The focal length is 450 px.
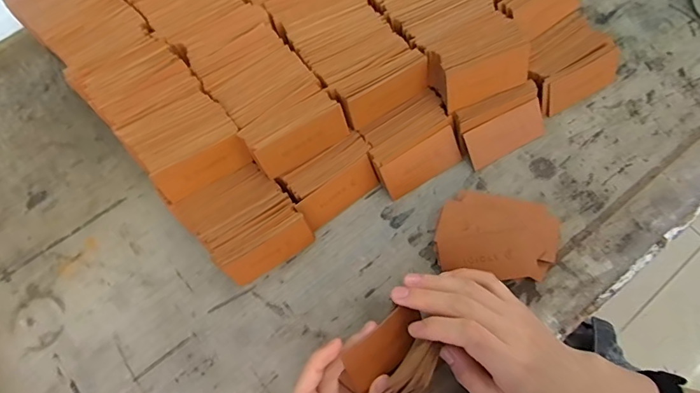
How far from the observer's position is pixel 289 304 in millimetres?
404

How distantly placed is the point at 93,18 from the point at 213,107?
0.512 feet

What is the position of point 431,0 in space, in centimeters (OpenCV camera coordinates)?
(7.4, -17.8, 40.9)

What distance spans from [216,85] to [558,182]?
1.074ft

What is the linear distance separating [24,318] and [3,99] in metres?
0.240

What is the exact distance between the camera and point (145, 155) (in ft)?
1.222

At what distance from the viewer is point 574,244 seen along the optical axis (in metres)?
0.408

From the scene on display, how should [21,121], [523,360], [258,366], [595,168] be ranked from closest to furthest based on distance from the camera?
[523,360], [258,366], [595,168], [21,121]

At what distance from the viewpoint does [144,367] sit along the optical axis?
1.291 feet

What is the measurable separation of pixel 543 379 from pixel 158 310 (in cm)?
32.4

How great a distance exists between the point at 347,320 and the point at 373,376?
66mm

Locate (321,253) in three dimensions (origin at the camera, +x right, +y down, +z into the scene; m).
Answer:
(-0.026, 0.053, 0.418)

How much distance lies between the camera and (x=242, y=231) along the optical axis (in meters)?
0.387

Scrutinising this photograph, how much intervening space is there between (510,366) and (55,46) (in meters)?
0.472

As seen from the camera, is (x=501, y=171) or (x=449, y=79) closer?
(x=449, y=79)

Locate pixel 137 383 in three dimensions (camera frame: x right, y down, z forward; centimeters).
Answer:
(-18.4, 16.1, 38.9)

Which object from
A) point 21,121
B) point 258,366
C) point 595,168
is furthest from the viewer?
point 21,121

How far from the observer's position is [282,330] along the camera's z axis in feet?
1.306

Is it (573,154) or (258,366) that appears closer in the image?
(258,366)

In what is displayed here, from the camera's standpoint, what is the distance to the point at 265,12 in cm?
41.8

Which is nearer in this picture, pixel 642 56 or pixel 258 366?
pixel 258 366

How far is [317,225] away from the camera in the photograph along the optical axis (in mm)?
417

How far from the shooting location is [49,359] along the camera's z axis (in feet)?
1.314
